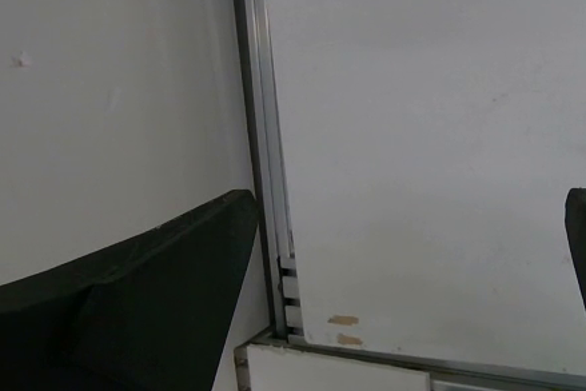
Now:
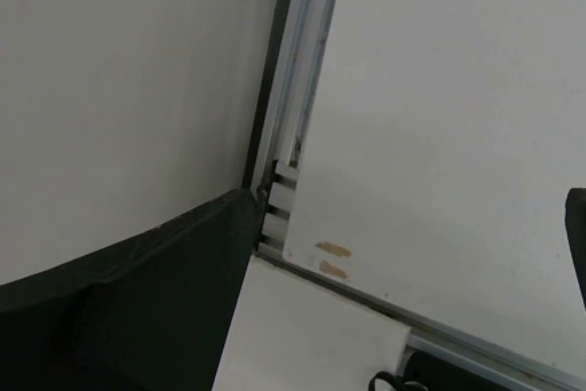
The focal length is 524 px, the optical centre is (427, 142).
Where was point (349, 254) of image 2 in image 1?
[356, 320]
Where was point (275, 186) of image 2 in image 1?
[284, 279]
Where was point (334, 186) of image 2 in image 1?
[326, 262]
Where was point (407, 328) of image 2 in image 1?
[427, 375]
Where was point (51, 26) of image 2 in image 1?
[43, 201]
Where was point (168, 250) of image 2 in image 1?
on the gripper
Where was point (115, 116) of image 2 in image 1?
hidden
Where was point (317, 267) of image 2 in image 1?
[335, 341]
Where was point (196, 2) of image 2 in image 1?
[168, 145]
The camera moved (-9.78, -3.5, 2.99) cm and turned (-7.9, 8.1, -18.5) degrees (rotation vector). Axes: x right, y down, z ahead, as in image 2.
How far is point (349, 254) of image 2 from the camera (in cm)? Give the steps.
Same point in image 1: (356, 320)
Lens distortion: small
Without the rotation = (356, 320) rotated by (7.9, -8.1, 18.5) degrees = (241, 205)
Parallax in x = 241 − 349 = -108 px
Pixels from centre = 241 − 427 = -186 px
Depth = (focal length × move right − pixels from centre × move ahead) / parallax = (524 × (-9.78) − (-186) × 2.99) / (-108) = (-5124.72 − (-556.14)) / (-108) = -4568.58 / (-108) = 42.3 cm
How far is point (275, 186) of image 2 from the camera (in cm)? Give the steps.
Same point in image 1: (284, 279)
Lens distortion: small
Without the rotation = (284, 279) rotated by (7.9, -8.1, 18.5) degrees = (179, 145)
Parallax in x = 179 − 275 = -96 px
Pixels from centre = 179 − 427 = -248 px
Depth = (focal length × move right − pixels from centre × move ahead) / parallax = (524 × (-9.78) − (-248) × 2.99) / (-96) = (-5124.72 − (-741.52)) / (-96) = -4383.2 / (-96) = 45.7 cm
